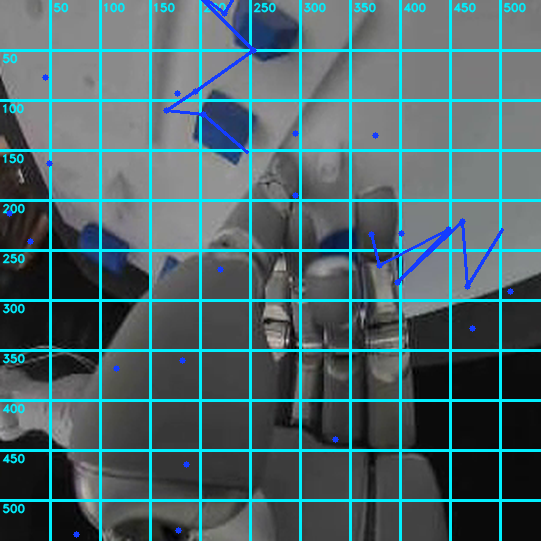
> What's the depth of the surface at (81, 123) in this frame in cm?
I'd estimate 11.3 cm.
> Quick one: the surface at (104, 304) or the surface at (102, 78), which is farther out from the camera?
My answer is the surface at (104, 304).
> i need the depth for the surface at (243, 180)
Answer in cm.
Maybe 12.4 cm.
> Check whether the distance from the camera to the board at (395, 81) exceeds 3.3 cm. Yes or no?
Yes.
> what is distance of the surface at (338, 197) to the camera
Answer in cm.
12.2 cm.
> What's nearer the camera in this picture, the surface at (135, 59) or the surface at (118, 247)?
The surface at (135, 59) is closer to the camera.
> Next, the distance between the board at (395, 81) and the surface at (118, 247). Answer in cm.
Roughly 28.9 cm.
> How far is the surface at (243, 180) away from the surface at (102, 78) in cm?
About 9.0 cm apart.
